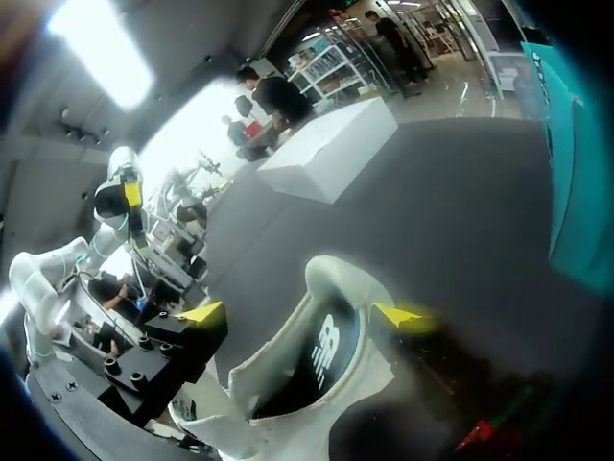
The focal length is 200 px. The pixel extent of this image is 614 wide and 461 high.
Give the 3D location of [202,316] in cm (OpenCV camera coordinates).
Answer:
(-4.4, 3.8, 7.8)

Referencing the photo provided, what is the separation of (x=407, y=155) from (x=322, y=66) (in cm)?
364.9

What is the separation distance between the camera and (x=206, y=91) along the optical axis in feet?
11.15

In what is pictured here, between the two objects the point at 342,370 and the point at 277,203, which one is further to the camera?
the point at 277,203

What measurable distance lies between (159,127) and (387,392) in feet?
16.02

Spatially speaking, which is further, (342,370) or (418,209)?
(418,209)

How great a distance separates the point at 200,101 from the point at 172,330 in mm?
4963

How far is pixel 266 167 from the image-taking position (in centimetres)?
58.6

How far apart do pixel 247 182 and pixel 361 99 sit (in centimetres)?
247.9

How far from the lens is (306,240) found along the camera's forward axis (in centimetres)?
38.0

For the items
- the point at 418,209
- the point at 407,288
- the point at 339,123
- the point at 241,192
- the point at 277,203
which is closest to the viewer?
the point at 407,288

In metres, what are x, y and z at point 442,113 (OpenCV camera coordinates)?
(1.662, -1.391, 1.622)

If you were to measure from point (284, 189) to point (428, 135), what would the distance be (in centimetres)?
42.4

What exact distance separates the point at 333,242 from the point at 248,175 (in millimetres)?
1320

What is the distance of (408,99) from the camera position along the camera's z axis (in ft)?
8.17

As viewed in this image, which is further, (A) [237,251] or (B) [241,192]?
(B) [241,192]

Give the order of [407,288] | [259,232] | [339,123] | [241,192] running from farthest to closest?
[241,192]
[259,232]
[339,123]
[407,288]

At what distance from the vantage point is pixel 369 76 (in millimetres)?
2457

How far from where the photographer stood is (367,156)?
406 mm

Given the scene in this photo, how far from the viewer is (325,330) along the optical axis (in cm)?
14.1

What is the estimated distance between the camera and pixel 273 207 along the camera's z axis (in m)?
0.61

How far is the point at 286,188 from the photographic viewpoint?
1.870 ft

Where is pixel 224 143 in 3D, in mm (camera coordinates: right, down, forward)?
(-1682, -1960, 3925)
